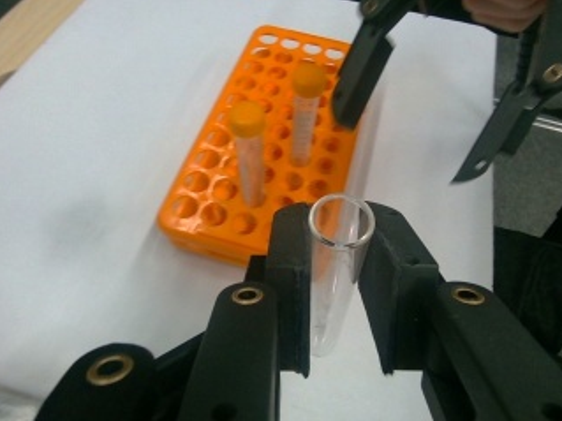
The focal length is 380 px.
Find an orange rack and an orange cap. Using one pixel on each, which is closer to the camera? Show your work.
Orange rack: pixel (221, 228), depth ≈ 26.9 cm
Orange cap: pixel (309, 76), depth ≈ 23.2 cm
Depths: 23.2 < 26.9
Closer: orange cap
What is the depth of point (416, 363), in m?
0.081
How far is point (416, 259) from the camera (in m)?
0.077
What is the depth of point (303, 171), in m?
0.298
